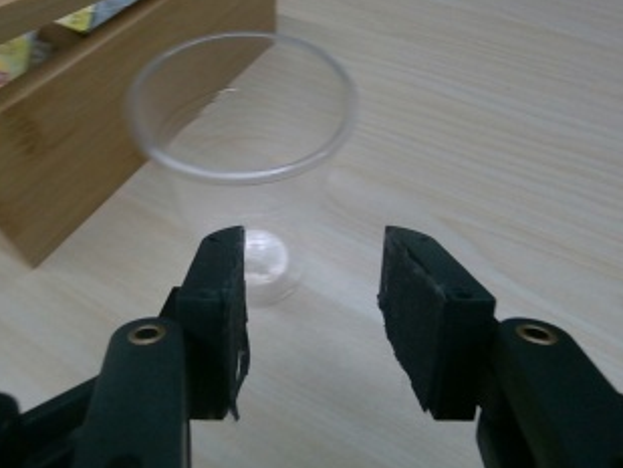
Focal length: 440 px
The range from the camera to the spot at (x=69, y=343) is eighteen centimetres.
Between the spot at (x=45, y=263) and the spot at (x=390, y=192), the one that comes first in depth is the spot at (x=45, y=263).
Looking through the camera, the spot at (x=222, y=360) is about seven centimetres away.
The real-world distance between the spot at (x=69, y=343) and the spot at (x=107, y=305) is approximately two centimetres.
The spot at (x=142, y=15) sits twenty centimetres from the camera.
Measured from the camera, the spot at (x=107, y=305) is nineteen centimetres away.
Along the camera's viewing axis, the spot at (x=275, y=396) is seventeen centimetres out.
